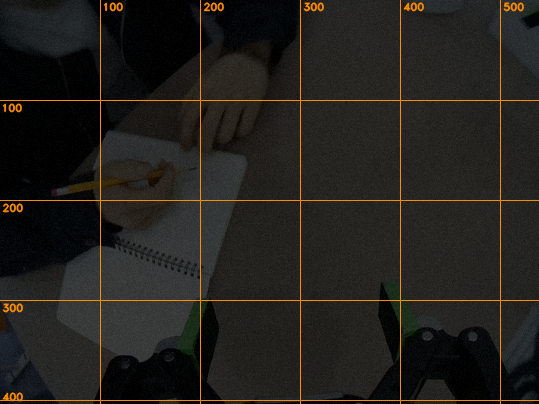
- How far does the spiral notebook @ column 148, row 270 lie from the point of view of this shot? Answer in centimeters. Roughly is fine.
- 34cm
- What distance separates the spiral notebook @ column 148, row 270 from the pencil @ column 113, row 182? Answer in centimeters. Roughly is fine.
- 12cm
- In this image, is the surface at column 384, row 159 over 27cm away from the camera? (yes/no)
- yes
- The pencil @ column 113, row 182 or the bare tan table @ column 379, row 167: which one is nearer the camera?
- the pencil
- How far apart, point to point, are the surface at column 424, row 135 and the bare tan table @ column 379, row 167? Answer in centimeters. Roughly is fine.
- 8cm
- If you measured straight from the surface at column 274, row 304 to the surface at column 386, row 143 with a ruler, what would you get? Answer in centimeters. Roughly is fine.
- 23cm
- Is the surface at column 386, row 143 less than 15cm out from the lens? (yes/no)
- no
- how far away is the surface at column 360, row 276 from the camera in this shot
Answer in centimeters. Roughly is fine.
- 32cm
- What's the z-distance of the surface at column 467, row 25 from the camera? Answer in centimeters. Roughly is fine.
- 37cm
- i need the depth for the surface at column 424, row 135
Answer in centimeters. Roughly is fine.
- 34cm
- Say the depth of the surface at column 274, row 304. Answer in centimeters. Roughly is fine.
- 32cm
